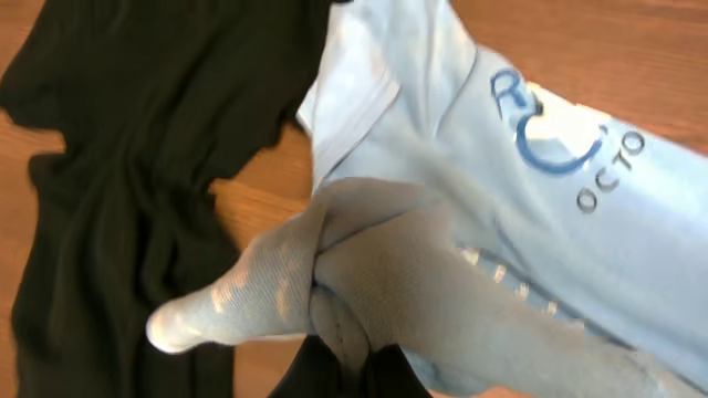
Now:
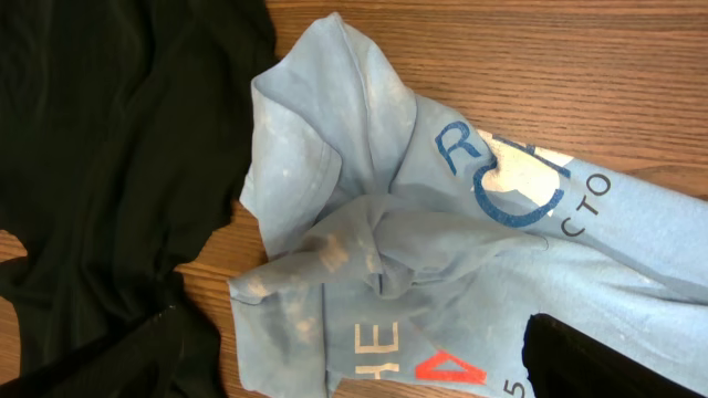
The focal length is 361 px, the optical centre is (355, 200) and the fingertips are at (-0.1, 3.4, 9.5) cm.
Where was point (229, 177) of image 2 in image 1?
[287, 97]
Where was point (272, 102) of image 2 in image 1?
[349, 15]
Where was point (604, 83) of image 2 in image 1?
[642, 59]
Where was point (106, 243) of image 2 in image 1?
[155, 142]
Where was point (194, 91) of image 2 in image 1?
[271, 14]
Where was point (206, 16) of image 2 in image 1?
out of view
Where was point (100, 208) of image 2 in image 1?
[159, 104]
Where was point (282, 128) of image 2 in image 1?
[353, 42]
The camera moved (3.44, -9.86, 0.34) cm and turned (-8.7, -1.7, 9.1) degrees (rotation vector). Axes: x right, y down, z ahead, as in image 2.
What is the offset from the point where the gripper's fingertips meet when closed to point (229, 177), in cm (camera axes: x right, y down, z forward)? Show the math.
Match in image 1: (287, 97)
Lens distortion: small
With the camera's turn undone = (287, 97) rotated by (8.7, 1.7, -9.1) degrees = (274, 48)
Shift in y = 48 - 177 = -129 px
Pixels from centre = 48 - 200 = -152 px
Depth = (focal length × move down - pixels from centre × move ahead) / shift = (361 × (-9.86) - (-152) × 0.34) / (-129) = (-3559.46 - (-51.68)) / (-129) = -3507.78 / (-129) = 27.2 cm
Right of the camera = (x - centre x) × depth / focal length = (229 - 355) × 27.2 / 361 = -9.5 cm
Down from the camera = (y - centre y) × depth / focal length = (177 - 200) × 27.2 / 361 = -1.7 cm
From the fingertips = (right, down, depth) - fingertips = (-9.5, -1.7, 27.2) - (-0.1, 3.4, 9.5) = (-9.4, -5.1, 17.7) cm
Between the fingers? no
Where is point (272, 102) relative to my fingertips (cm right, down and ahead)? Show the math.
Match in image 1: (349, 15)
Lens distortion: small
With the camera's turn undone = (349, 15) rotated by (8.7, 1.7, -9.1) degrees = (323, -57)
Shift in y = -57 - 102 = -159 px
Pixels from centre = -57 - 200 = -257 px
Depth = (focal length × move down - pixels from centre × move ahead) / shift = (361 × (-9.86) - (-257) × 0.34) / (-159) = (-3559.46 - (-87.38)) / (-159) = -3472.08 / (-159) = 21.8 cm
Right of the camera = (x - centre x) × depth / focal length = (272 - 355) × 21.8 / 361 = -5.0 cm
Down from the camera = (y - centre y) × depth / focal length = (102 - 200) × 21.8 / 361 = -5.9 cm
From the fingertips = (right, down, depth) - fingertips = (-5.0, -5.9, 21.8) - (-0.1, 3.4, 9.5) = (-4.9, -9.3, 12.3) cm
Between the fingers? no
